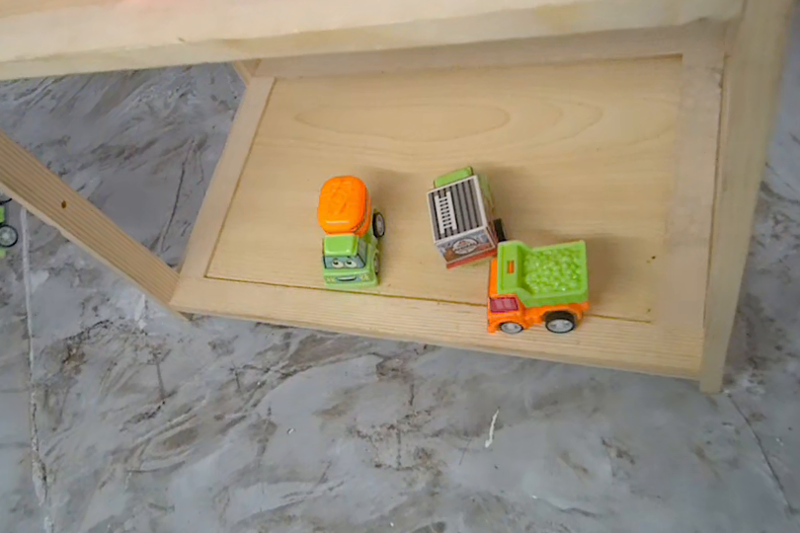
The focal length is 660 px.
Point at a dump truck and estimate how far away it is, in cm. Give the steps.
Pixel: (535, 283)
Endpoints: (489, 287), (588, 286)
Size in pixels = √((588 − 489)² + (287 − 286)²) = 99 px
Physical size ≈ 4.1 cm
Distance = focal length × physical size / size in pixels = 660 × 4.1 / 99 = 27.3 cm
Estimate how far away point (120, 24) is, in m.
0.19
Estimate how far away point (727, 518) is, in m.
0.27
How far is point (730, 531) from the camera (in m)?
0.27
